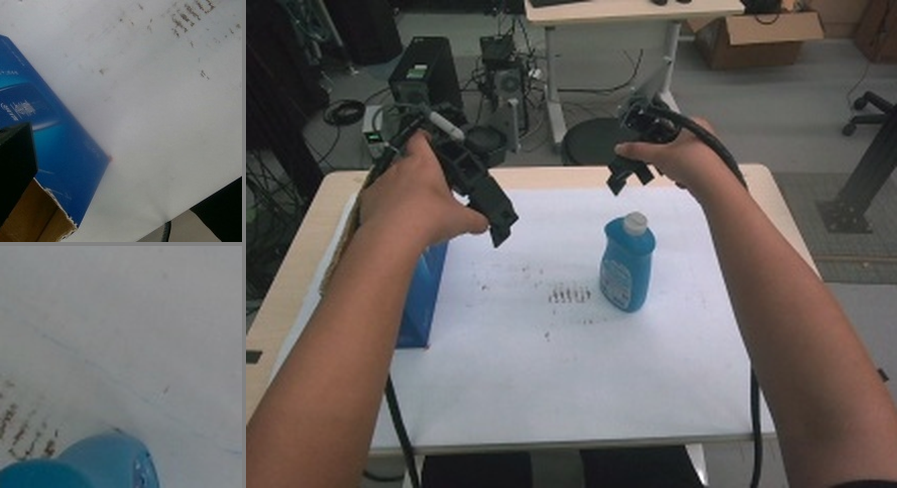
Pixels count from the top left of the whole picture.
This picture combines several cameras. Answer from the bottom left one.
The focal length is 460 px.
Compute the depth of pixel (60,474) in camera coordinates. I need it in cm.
14.6
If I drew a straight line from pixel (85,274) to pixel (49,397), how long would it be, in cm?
8.3
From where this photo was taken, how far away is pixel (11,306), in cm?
31.0
